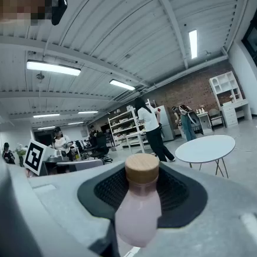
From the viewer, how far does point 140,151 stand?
3579 millimetres

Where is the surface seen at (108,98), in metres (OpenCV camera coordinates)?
(-1.080, -1.587, 4.614)

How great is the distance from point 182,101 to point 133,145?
3413 millimetres

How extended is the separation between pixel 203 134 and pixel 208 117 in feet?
2.112

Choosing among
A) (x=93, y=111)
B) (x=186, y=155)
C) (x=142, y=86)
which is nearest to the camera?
(x=186, y=155)

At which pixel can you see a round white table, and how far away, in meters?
[206, 148], 0.547 meters

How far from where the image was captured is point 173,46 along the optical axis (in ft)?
5.725

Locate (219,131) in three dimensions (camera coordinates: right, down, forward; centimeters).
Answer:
(295.5, 17.5, 201.5)

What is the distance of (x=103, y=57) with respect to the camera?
1.951m

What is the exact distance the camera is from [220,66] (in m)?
1.891

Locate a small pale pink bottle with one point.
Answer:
[138,209]

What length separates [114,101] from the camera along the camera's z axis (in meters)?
4.791

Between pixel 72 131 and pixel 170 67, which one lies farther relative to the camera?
pixel 72 131

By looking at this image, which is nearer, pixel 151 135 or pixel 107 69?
pixel 151 135

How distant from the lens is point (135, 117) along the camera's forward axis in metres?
4.407

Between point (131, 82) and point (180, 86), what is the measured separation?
7.196 feet

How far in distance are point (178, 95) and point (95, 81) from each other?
3470 mm

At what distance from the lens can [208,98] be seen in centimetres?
257.8

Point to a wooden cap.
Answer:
[141, 168]

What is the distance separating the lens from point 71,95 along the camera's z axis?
3.275m
